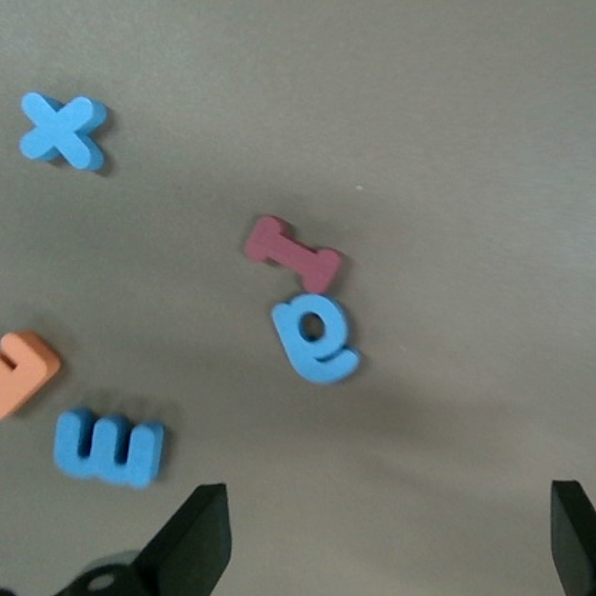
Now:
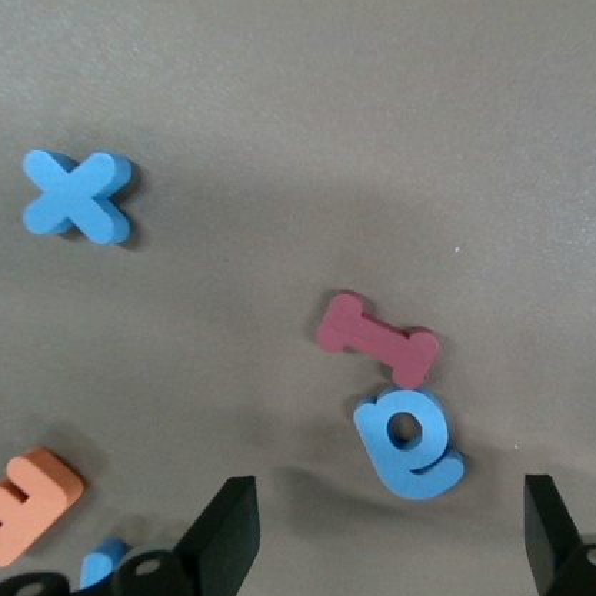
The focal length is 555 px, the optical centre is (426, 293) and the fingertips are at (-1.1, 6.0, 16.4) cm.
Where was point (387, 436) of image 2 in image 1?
[297, 330]
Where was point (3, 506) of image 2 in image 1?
out of view
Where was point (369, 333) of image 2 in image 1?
[286, 249]
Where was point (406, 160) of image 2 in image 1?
[322, 116]
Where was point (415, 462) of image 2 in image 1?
[318, 352]
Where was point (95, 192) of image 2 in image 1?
[76, 128]
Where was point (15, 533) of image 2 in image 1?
[5, 394]
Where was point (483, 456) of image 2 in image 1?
[376, 354]
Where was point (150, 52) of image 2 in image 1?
[124, 20]
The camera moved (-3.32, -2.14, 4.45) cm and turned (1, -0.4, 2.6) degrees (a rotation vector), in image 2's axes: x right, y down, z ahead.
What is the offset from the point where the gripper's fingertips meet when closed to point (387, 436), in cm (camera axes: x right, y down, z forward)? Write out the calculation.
Same point in image 1: (297, 330)
Lens distortion: small
Without the rotation = (297, 330) rotated by (-1, 0.4, -2.6) degrees = (303, 345)
Shift in y = 345 − 436 = -91 px
Pixels from centre = 345 − 293 = 52 px
Depth = (focal length × move down − pixels from centre × move ahead) / shift = (555 × (-2.14) − 52 × 4.45) / (-91) = (-1187.7 − 231.4) / (-91) = -1419.1 / (-91) = 15.6 cm
Right of the camera = (x − centre x) × depth / focal length = (387 − 426) × 15.6 / 555 = -1.1 cm
Down from the camera = (y − centre y) × depth / focal length = (436 − 293) × 15.6 / 555 = 4.0 cm
From the fingertips = (right, down, depth) − fingertips = (-1.1, 4.0, 15.6) − (-1.1, 6.0, 16.4) = (0.0, -2.0, -0.8) cm
Would closing now pinch that exact spot? no
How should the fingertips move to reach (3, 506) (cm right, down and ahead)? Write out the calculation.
Same point in image 1: out of view, so can't triangulate
Estimated depth ≈ 15.6 cm
Right of the camera ≈ -12.0 cm
Down from the camera ≈ 6.1 cm
From the fingertips = (right, down, depth) − fingertips = (-12.0, 6.1, 15.6) − (-1.1, 6.0, 16.4) = (-10.9, 0.1, -0.8) cm
Would closing now pinch that exact spot? no
